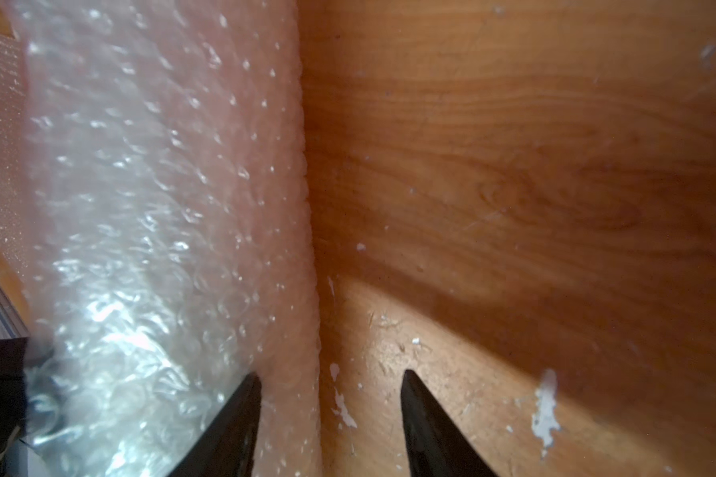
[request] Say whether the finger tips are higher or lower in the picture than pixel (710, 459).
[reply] higher
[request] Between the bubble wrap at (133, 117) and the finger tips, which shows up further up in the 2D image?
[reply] the bubble wrap at (133, 117)
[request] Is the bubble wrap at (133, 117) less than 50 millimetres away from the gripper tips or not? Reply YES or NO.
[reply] NO
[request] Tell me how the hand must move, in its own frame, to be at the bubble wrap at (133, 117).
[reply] 56 millimetres to the left, then 82 millimetres up, then 17 millimetres forward
